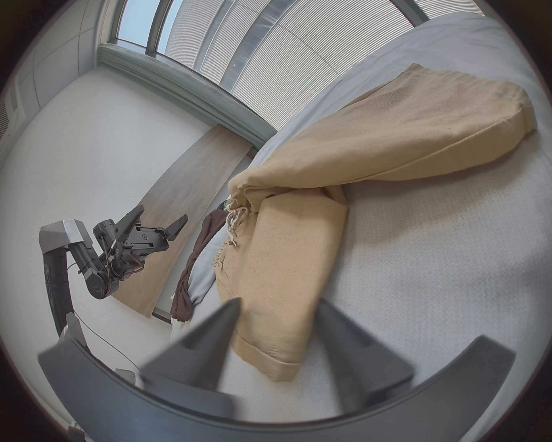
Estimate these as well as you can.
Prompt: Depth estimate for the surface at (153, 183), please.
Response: 0.816 meters

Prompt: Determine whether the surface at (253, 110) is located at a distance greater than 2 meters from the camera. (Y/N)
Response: N

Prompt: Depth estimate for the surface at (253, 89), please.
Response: 0.937 meters

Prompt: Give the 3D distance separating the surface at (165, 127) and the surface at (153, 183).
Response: 0.549 meters

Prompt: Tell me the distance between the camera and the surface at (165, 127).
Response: 0.937 meters

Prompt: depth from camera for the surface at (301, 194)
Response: 0.128 meters

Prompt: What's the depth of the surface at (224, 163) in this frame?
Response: 1.092 meters

